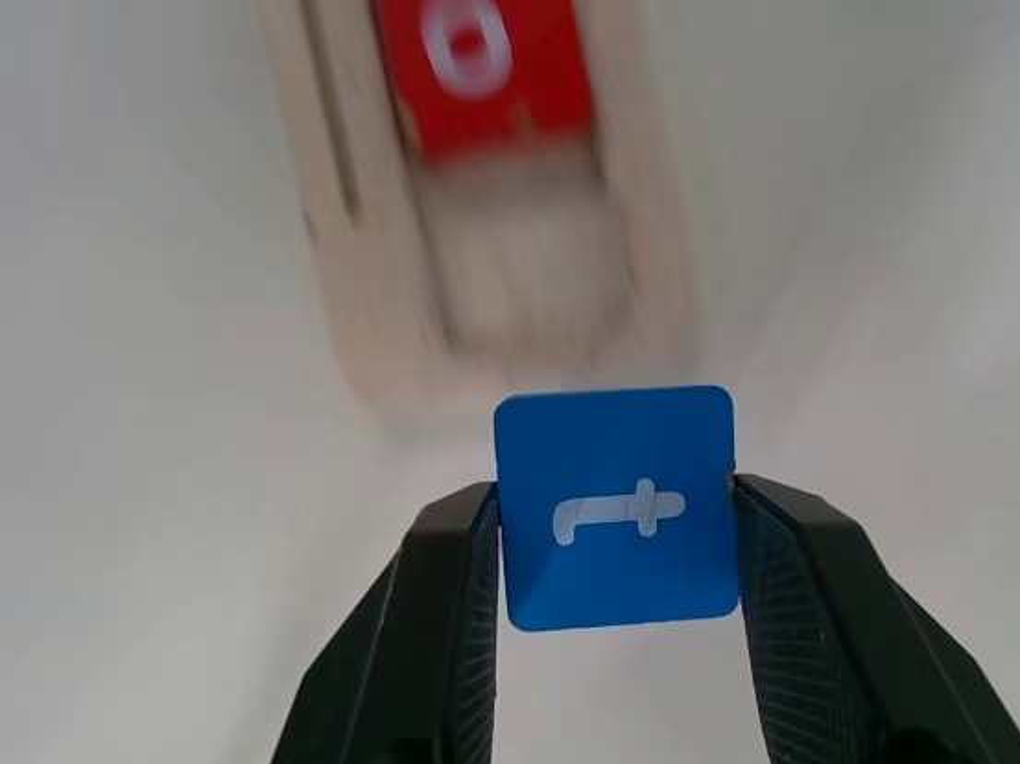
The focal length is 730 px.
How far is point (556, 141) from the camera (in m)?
0.12
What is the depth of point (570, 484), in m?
0.10
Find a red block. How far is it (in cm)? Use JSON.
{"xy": [486, 72], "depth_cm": 11.7}
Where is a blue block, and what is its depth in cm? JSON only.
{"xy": [616, 515], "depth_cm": 9.6}
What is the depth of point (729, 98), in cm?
13.0
